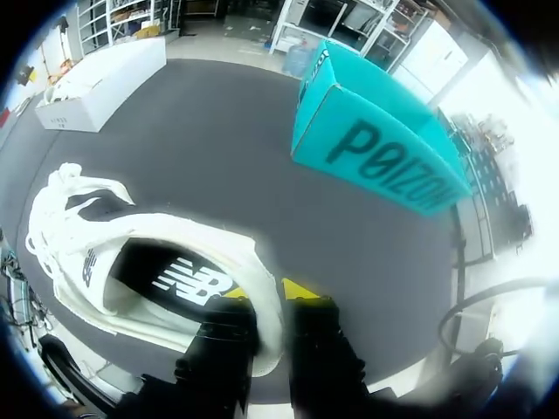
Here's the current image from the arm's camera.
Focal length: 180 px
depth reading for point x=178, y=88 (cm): 30.8
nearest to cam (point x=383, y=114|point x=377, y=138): point x=383, y=114
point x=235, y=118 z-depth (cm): 30.9
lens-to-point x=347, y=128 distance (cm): 21.2
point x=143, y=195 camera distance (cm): 21.9
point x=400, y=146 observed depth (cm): 20.8
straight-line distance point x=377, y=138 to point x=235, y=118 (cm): 24.8
